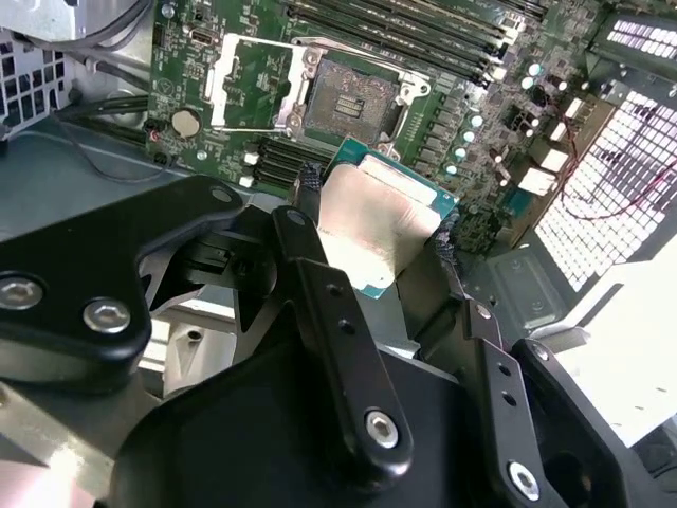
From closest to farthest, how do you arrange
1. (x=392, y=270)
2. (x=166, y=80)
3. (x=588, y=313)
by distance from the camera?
1. (x=392, y=270)
2. (x=588, y=313)
3. (x=166, y=80)

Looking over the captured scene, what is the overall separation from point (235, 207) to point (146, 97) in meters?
0.27

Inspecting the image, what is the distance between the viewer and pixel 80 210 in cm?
26.3

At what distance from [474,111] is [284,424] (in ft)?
0.98

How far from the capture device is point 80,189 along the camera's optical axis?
28.0 cm

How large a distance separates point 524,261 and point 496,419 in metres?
0.26

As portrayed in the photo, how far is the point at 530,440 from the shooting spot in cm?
7.5

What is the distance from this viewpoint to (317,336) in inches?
2.89

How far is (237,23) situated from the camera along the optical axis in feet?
0.92

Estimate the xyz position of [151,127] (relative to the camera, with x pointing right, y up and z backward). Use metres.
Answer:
(-0.139, 0.093, -0.313)

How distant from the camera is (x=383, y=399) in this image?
0.219 ft

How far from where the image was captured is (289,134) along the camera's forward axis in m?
0.32

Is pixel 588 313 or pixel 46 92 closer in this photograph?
pixel 588 313

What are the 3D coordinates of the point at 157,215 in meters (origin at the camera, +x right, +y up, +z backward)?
(-0.038, 0.008, -0.088)

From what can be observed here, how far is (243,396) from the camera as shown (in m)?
0.06

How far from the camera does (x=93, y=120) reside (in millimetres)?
333

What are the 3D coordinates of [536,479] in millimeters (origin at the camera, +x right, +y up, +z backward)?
(32, -37, -67)

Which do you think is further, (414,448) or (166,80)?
(166,80)

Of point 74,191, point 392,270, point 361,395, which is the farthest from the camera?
point 74,191

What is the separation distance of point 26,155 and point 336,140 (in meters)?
0.22

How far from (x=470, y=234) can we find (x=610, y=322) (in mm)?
144

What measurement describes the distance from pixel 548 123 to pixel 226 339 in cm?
34.0

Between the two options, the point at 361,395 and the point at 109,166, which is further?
the point at 109,166
